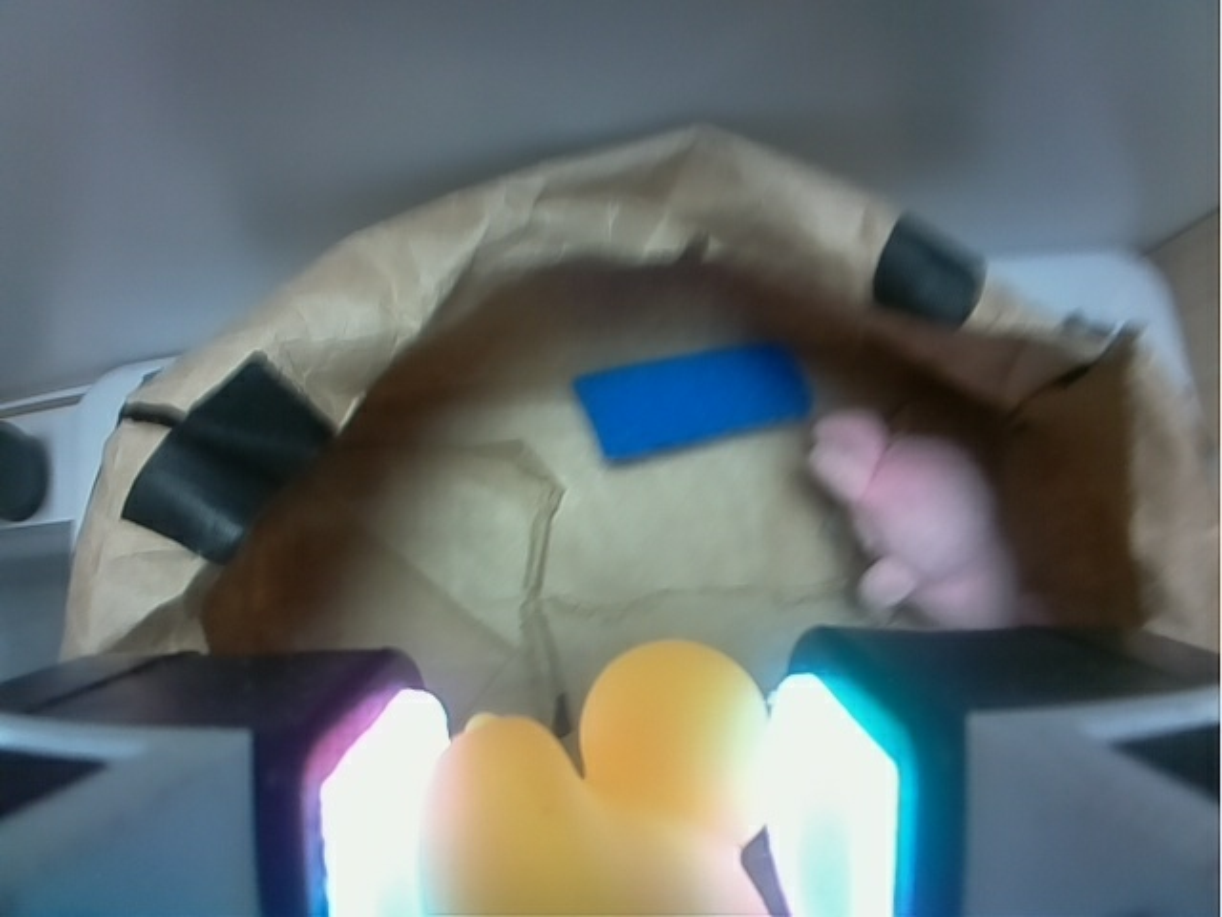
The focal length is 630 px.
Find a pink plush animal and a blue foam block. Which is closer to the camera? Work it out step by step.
Pink plush animal: at (913, 491), depth ~ 17.3 cm
Blue foam block: at (659, 405), depth ~ 20.4 cm
Depths: 17.3 < 20.4
Closer to the camera: pink plush animal
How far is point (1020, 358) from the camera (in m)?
0.125
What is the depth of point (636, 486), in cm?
21.9
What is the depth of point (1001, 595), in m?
0.176
